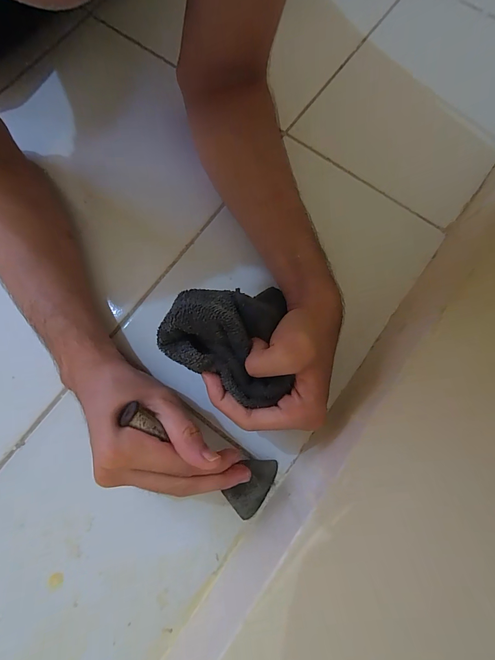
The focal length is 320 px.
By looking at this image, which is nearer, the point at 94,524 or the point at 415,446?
the point at 94,524

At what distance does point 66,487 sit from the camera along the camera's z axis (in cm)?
27.7

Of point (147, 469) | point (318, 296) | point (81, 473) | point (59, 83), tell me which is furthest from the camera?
point (59, 83)

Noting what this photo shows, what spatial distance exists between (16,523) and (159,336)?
212 mm

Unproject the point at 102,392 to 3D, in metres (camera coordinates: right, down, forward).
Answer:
(-0.107, 0.046, 0.237)

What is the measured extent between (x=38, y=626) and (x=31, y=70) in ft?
1.82

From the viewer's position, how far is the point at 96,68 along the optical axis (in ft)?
1.26

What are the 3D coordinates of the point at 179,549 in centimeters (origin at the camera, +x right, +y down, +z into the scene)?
(-5.7, 18.4, 26.9)

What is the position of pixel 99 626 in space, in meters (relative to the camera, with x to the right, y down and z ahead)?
(-0.118, 0.236, 0.256)

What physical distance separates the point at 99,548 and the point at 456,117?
1.977ft

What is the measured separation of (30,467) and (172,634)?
0.591ft

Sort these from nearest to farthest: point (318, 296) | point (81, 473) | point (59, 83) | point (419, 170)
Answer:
point (318, 296), point (81, 473), point (59, 83), point (419, 170)

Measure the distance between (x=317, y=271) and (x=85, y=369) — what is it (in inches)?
7.89

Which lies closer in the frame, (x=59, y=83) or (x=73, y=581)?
(x=73, y=581)

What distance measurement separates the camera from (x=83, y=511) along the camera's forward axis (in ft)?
0.90

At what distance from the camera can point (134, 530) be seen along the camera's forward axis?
0.888 feet

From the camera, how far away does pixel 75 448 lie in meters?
0.29

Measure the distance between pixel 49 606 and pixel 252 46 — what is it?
1.636 feet

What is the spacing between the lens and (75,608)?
258 millimetres

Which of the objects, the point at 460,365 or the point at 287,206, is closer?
the point at 287,206

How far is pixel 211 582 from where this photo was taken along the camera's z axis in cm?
26.3

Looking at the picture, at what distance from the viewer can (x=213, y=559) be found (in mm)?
267

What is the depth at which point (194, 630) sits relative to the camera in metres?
0.26
